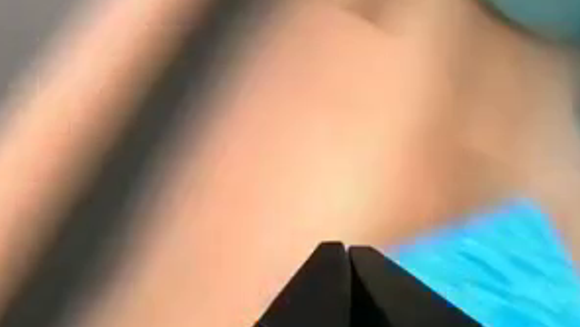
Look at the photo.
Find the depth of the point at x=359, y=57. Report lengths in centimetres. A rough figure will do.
about 23 cm
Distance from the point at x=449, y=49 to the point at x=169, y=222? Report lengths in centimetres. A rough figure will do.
about 13 cm
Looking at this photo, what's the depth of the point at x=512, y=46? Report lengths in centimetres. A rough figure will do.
about 27 cm
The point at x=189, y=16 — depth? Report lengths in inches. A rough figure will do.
about 8 in
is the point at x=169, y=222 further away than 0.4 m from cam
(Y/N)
N
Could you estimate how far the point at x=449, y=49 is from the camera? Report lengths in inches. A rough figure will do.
about 10 in
